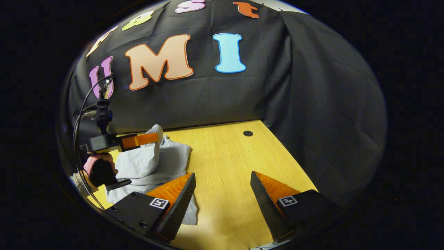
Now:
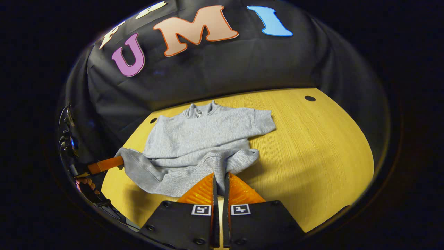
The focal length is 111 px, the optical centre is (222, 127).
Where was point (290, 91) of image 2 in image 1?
[232, 126]
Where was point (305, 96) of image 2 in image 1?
[244, 131]
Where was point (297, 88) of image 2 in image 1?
[241, 122]
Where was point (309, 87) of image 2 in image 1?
[254, 120]
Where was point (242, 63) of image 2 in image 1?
[192, 102]
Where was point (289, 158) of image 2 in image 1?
[213, 186]
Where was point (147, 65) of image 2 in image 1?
[115, 94]
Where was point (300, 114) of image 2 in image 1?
[232, 150]
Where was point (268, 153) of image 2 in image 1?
[199, 181]
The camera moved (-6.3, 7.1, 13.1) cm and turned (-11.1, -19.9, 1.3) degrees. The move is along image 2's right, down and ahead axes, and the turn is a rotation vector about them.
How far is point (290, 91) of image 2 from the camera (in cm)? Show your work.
Match in image 1: (232, 126)
Lens distortion: too large to triangulate
Depth by eye: about 46.8 cm
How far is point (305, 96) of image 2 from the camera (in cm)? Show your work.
Match in image 1: (244, 131)
Lens distortion: too large to triangulate
Depth by eye: about 40.1 cm
